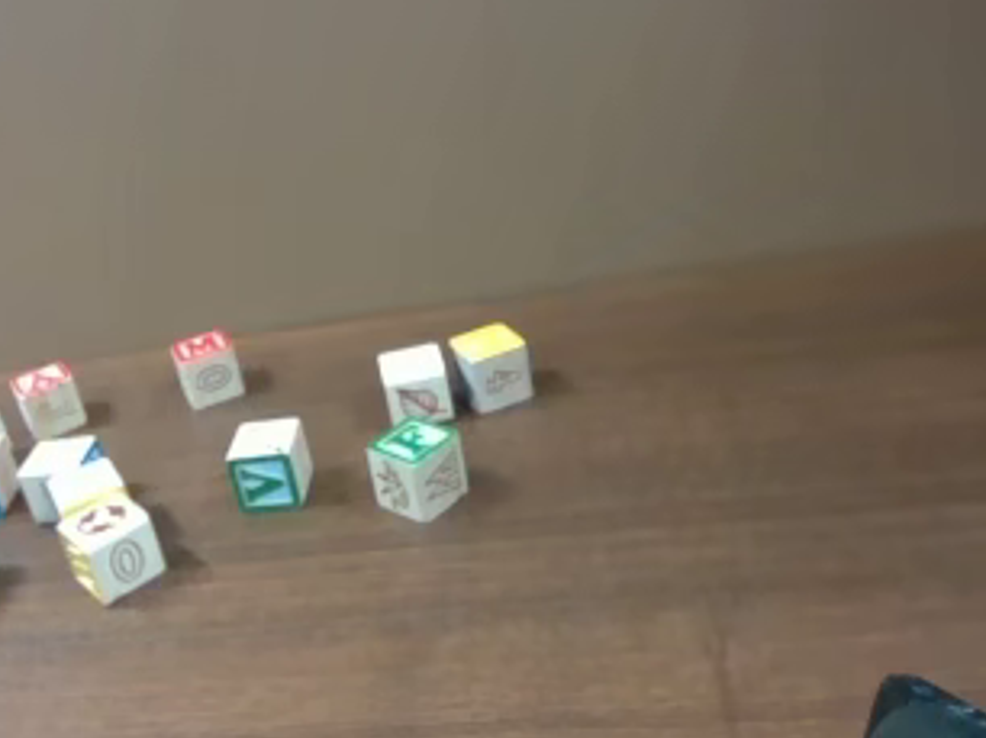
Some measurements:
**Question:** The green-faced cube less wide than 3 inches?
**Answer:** yes

